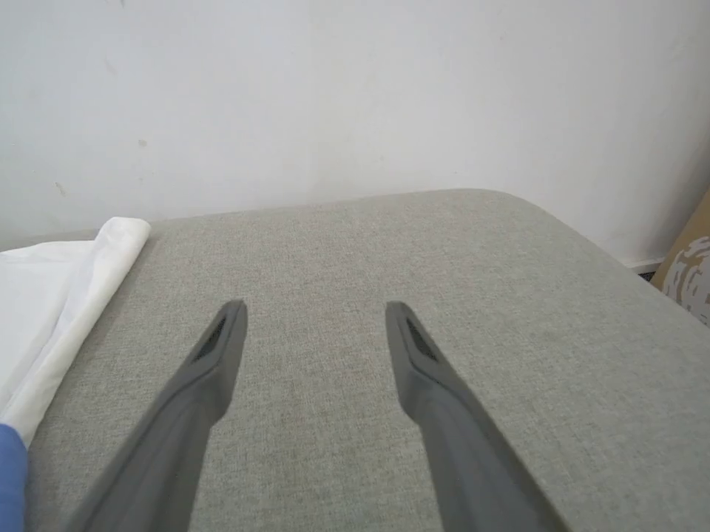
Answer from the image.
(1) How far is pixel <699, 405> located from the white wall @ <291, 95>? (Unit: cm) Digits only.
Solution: 45.9
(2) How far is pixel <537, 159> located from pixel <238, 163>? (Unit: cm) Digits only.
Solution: 45.2
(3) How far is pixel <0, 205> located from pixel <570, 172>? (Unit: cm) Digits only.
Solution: 85.0
